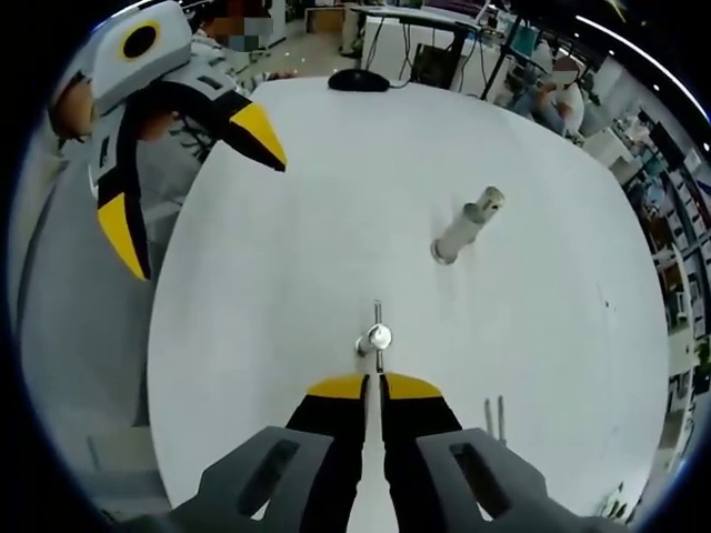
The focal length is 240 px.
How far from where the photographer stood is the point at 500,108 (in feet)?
1.30

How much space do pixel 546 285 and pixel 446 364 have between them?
158 millimetres

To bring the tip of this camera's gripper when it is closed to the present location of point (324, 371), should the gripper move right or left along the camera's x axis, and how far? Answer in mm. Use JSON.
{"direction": "left", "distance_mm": 35}

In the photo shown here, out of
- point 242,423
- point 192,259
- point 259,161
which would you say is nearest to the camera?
point 259,161

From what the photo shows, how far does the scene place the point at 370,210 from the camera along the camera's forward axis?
0.733 ft

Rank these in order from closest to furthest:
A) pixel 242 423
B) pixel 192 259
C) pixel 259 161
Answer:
1. pixel 259 161
2. pixel 242 423
3. pixel 192 259

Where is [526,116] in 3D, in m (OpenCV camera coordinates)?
(1.371, -1.334, 1.345)

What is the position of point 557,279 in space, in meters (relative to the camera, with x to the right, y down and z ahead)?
(0.233, 0.010, 0.219)

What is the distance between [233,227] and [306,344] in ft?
0.44

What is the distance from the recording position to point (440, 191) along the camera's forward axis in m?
0.24

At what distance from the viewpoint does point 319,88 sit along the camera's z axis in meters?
0.33

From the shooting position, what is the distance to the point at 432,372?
170mm

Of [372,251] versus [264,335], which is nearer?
[264,335]

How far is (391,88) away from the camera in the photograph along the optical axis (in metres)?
0.35

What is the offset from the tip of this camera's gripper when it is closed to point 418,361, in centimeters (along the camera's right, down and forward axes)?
(3.6, 1.0, 4.7)

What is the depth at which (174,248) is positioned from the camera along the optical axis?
18.6 cm

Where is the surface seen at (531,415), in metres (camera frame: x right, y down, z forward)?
(0.162, 0.143, 0.156)

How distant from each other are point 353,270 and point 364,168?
0.12 meters

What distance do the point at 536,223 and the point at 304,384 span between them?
12.63 inches

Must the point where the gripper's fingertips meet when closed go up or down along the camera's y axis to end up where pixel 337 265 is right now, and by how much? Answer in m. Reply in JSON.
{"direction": "up", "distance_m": 0.066}

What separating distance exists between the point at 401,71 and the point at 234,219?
1884mm

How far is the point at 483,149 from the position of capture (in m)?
0.30

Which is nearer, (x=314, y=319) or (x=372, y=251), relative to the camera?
(x=314, y=319)

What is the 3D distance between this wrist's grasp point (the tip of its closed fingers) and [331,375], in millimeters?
51

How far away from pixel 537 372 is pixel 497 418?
0.07 metres

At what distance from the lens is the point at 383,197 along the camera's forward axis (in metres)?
0.23
